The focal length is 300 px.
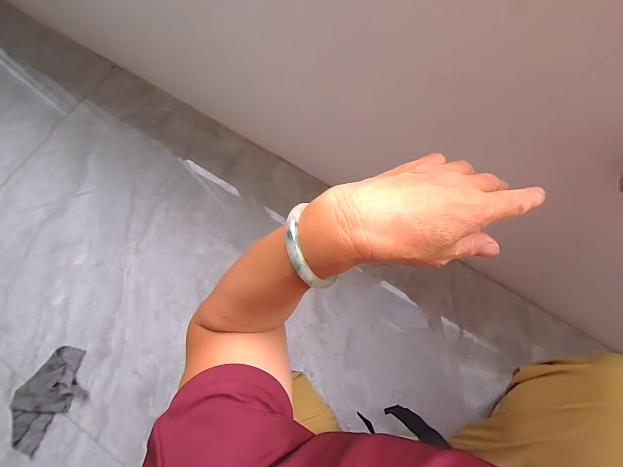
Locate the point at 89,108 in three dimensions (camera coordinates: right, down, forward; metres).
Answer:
(-0.637, -0.360, 0.868)

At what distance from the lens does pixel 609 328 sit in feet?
2.859

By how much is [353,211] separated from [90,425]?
0.839m

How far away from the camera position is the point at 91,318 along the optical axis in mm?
726

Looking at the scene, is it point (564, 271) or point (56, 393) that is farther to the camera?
point (564, 271)

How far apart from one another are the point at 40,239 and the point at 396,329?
2.987 ft

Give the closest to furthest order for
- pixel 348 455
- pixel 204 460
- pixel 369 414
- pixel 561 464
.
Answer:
pixel 204 460, pixel 348 455, pixel 561 464, pixel 369 414

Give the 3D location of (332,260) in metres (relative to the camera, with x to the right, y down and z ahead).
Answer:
(0.014, 0.019, 0.204)

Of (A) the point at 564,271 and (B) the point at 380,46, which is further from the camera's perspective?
(A) the point at 564,271

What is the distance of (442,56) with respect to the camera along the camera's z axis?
792mm

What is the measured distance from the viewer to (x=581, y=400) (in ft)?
1.080

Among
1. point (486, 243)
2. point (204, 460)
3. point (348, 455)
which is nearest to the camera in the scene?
point (204, 460)

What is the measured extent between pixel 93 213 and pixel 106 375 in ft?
1.256

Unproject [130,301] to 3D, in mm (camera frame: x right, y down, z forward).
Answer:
(-442, 167, 735)

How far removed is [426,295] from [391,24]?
65.1 centimetres

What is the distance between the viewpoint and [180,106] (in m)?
0.857

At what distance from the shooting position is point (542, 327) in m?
0.691

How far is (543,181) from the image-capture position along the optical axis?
35.40 inches

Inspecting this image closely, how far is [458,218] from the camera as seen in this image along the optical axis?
0.197 meters

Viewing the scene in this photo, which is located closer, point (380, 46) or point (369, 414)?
point (369, 414)

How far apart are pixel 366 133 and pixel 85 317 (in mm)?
848

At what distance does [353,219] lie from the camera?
0.627 feet

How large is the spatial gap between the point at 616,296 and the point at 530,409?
2.504 ft
